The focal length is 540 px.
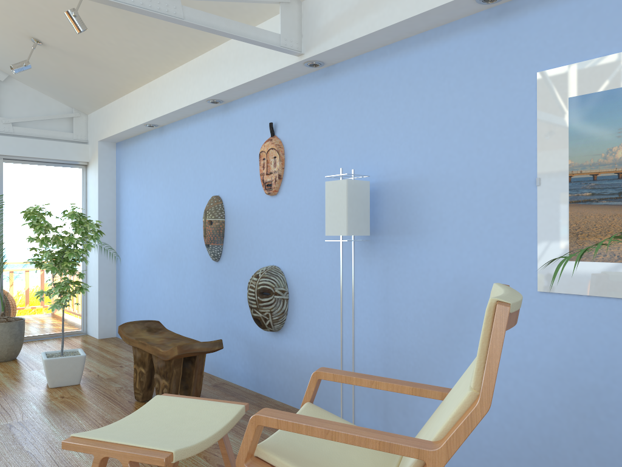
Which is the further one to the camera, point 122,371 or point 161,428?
point 122,371

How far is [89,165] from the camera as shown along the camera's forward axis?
20.4 feet

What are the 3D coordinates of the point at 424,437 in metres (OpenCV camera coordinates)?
(0.38, 0.68, 1.81)

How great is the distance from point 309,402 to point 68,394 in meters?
2.50

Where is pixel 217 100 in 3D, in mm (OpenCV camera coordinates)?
(-725, -1030, 4162)

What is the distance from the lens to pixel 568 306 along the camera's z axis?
2.21 m

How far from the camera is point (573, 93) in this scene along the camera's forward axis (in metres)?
2.19

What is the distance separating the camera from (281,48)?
3.11m

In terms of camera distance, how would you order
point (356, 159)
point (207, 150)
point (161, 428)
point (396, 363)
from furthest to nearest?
point (207, 150)
point (356, 159)
point (396, 363)
point (161, 428)

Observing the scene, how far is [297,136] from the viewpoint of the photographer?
3.58 metres

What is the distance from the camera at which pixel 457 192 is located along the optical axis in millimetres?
2624

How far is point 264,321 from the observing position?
366 cm

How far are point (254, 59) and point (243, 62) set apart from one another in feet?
0.45

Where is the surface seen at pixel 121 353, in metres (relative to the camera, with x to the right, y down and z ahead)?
(-1.85, 1.17, 5.26)

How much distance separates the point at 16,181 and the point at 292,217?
12.5 feet

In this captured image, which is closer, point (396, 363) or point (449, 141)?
point (449, 141)

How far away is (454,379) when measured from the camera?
2.64 m

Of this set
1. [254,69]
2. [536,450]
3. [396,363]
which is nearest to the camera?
[536,450]

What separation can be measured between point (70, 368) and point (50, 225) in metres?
1.09

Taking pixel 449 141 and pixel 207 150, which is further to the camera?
pixel 207 150

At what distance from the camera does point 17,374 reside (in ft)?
14.7

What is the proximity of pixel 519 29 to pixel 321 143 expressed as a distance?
137 cm

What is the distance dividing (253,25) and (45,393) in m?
3.02
